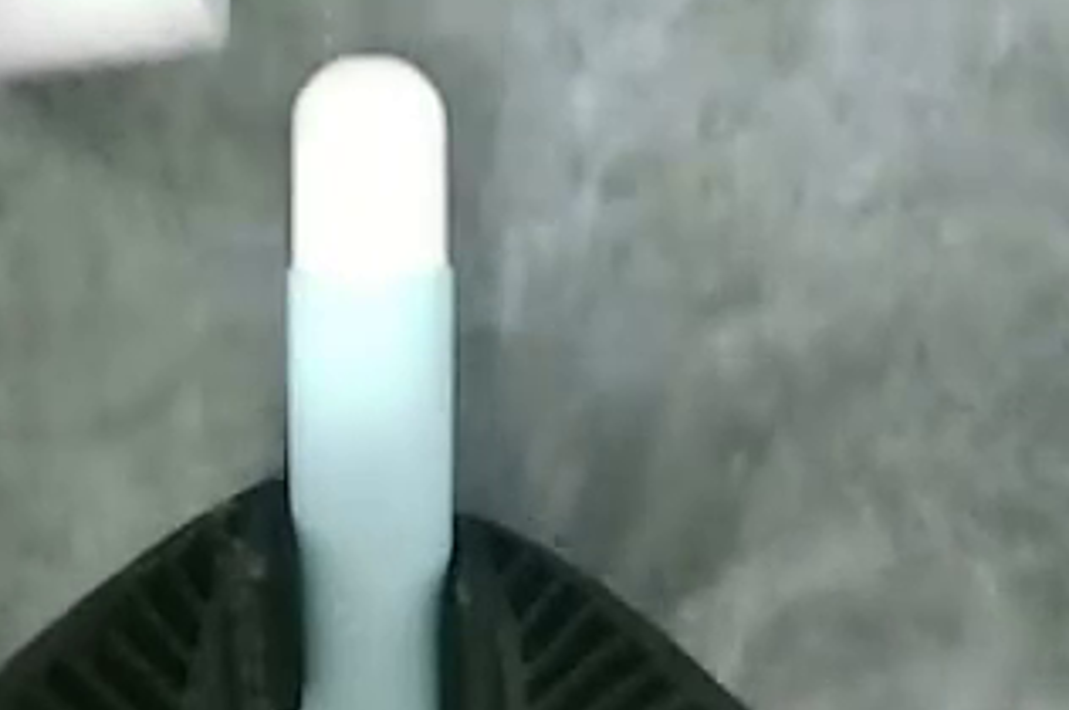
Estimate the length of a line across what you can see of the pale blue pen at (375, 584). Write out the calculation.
Physical span ≈ 1.1 cm
Edges: (301, 584), (443, 585)
Span in pixels = √((443 − 301)² + (585 − 584)²) = 142 px
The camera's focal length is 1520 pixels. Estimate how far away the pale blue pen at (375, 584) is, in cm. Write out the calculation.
Depth = focal length × physical span / span in pixels = 1520 × 1.1 / 142 = 11.8 cm
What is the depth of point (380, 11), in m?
0.12
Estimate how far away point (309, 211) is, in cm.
11.4
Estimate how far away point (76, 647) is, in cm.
10.3
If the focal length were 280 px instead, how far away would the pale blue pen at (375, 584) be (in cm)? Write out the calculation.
Depth = focal length × physical span / span in pixels = 280 × 1.1 / 142 = 2.2 cm
